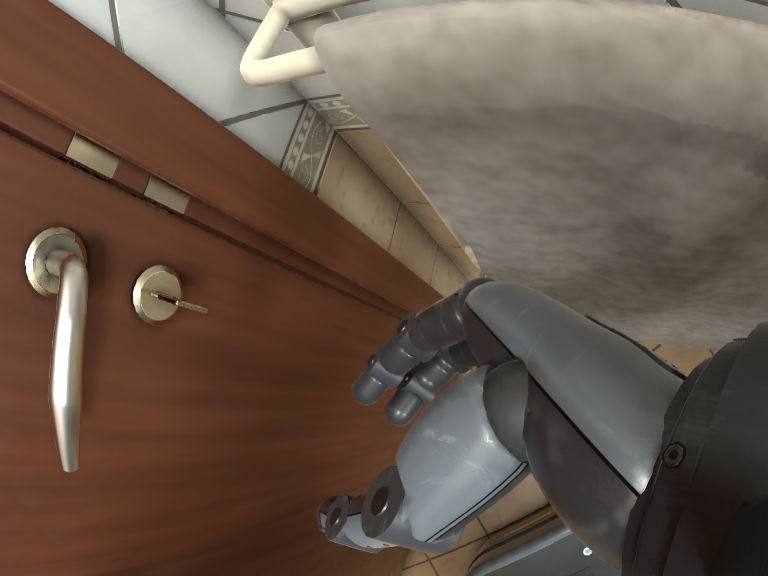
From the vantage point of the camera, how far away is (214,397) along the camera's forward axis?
338mm

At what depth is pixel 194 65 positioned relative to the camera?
0.26 m

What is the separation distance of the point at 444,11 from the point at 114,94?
22.0 centimetres

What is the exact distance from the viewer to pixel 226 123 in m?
0.30

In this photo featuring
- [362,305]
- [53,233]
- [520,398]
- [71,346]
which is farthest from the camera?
[362,305]

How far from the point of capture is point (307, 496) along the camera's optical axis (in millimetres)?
498

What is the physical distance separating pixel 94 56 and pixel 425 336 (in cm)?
26.5

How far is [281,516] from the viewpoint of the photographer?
0.45m

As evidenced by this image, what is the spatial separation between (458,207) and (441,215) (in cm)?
22.1

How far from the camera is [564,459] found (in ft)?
0.20

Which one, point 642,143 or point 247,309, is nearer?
point 642,143

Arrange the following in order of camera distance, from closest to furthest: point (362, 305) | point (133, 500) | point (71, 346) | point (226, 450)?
point (71, 346)
point (133, 500)
point (226, 450)
point (362, 305)

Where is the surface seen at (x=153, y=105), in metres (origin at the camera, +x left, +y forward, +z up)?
(0.164, 0.227, 0.130)

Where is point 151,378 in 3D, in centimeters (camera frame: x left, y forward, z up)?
(18.7, 27.5, -7.3)

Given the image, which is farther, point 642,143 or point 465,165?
point 465,165

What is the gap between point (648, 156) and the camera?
129mm

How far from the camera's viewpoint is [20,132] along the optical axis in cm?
15.6

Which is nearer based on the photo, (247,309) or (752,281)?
(752,281)

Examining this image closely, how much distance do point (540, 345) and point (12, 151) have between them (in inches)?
11.21

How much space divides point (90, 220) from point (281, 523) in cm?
43.5

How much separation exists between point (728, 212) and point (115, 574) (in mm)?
509

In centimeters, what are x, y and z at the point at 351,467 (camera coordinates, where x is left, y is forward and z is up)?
(5.3, 60.2, -29.5)

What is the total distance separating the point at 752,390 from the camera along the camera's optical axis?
34 mm
